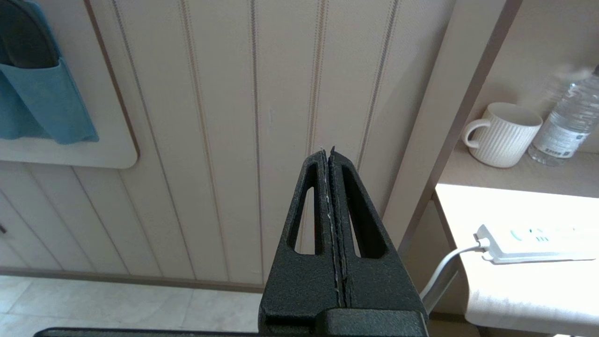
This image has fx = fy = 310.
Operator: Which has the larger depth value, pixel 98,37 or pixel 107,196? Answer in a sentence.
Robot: The farther one is pixel 107,196.
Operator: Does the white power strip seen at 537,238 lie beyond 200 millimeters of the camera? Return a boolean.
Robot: true
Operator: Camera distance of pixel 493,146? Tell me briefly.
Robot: About 546 millimeters from the camera.
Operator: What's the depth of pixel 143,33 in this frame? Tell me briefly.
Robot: Around 522 millimeters.
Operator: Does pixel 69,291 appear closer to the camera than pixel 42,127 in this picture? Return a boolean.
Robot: false
